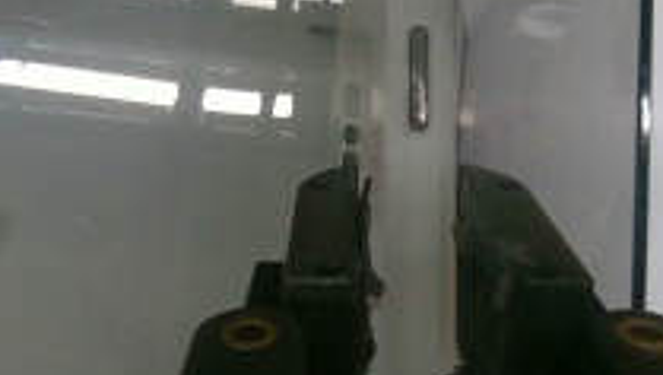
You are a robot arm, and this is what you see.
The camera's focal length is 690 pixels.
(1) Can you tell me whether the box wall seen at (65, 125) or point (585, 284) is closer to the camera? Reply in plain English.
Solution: Comparing how far the box wall seen at (65, 125) and point (585, 284) are from the camera, the nearer is point (585, 284).
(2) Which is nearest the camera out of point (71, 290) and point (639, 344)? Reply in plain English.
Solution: Between point (71, 290) and point (639, 344), the lens is nearest to point (639, 344).
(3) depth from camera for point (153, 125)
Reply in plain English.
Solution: Looking through the camera, point (153, 125) is about 0.177m away.
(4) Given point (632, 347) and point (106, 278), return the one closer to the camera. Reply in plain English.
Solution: Of point (632, 347) and point (106, 278), nearest the camera position is point (632, 347).
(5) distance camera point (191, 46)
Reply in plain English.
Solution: The range from the camera to point (191, 46) is 0.181m.
